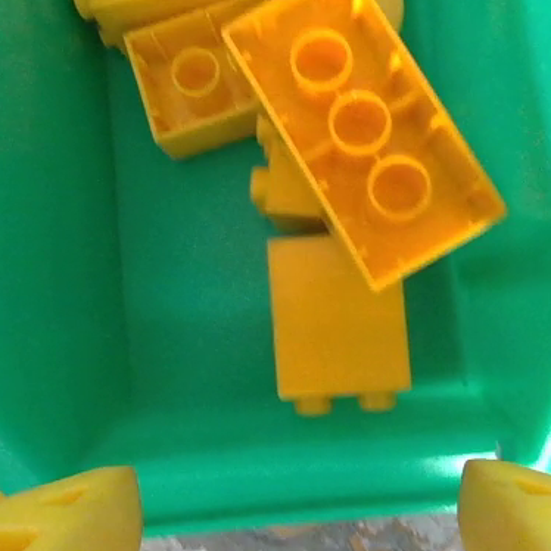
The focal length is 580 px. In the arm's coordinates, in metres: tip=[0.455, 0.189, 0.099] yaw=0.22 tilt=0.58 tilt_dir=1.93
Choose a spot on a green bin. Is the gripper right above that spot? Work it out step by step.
Green bin: pixel (12, 214)
Going straight down, the gripper lands at: (313, 453)
Offset right in the image ≈ -0.058 m
Offset up in the image ≈ 0.051 m
Image right, in the arm's axes = (cos(yaw), sin(yaw)) = (cos(0.22), sin(0.22)) = (0.976, 0.218)
Image up, in the arm's axes = (-sin(yaw), cos(yaw)) = (-0.218, 0.976)
Move = offset right * image right + offset up * image up = -0.058 * (0.976, 0.218) + 0.051 * (-0.218, 0.976) = (-0.068, 0.037) m
Target = tip + move = (0.455, 0.189) + (-0.068, 0.037) = (0.387, 0.226) m
Distance to move = sqrt((-0.068)^2 + 0.037^2) = 0.077 m
Lined up (within 0.02 m)? 0.077 >= 0.02, so no
